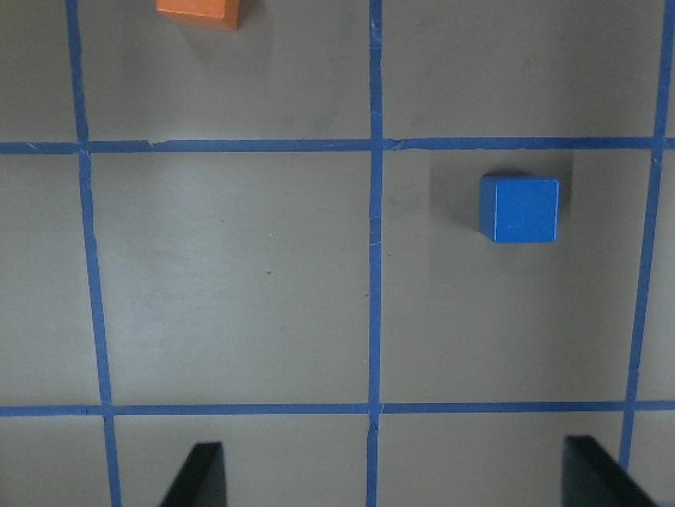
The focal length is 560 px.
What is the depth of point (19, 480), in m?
0.521
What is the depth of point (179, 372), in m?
0.503
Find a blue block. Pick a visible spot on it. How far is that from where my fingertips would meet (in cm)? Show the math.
Where the fingertips would meet: at (390, 452), depth ≈ 16.0 cm
Blue block: at (517, 203), depth ≈ 42.5 cm
Ahead = object depth − fingertip depth = 42.5 − 16.0 = 26.5 cm
Right of the fingertips ≈ 11.8 cm
Down from the fingertips ≈ -9.5 cm
Distance = √(ahead² + right² + down²) = √(26.5² + 11.8² + (-9.5)²) = 30.5 cm
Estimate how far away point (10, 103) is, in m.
0.455
